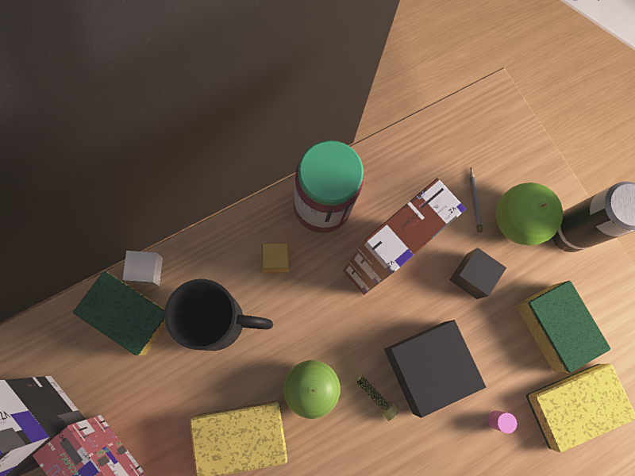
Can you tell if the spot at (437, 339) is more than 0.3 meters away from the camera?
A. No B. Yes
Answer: B
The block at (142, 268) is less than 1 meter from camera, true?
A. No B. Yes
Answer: B
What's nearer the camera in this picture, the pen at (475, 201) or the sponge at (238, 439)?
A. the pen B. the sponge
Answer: B
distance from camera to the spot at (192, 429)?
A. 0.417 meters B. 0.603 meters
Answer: B
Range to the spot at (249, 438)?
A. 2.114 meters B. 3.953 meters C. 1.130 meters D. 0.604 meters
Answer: D
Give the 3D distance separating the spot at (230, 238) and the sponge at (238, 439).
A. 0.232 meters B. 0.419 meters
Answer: A
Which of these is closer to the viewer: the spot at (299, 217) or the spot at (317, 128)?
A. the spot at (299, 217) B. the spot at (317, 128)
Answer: A
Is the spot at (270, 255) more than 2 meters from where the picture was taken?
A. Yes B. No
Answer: B
